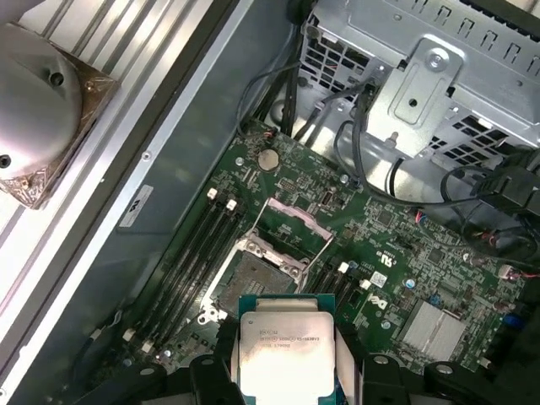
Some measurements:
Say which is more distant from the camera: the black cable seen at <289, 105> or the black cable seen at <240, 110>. The black cable seen at <289, 105>.
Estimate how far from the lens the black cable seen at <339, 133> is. 32.1 centimetres.
